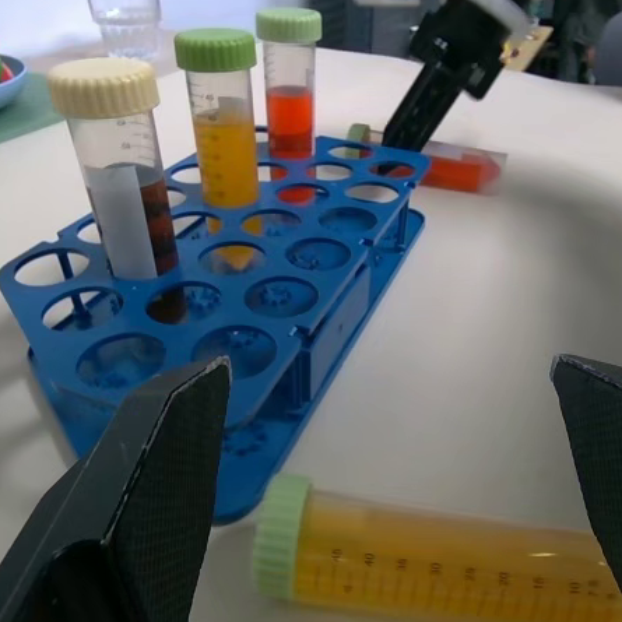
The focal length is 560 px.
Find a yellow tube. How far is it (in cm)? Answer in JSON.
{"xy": [454, 563], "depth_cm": 14.9}
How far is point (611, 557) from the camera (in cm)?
8.2
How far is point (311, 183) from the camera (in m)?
0.29
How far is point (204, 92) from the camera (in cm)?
23.3
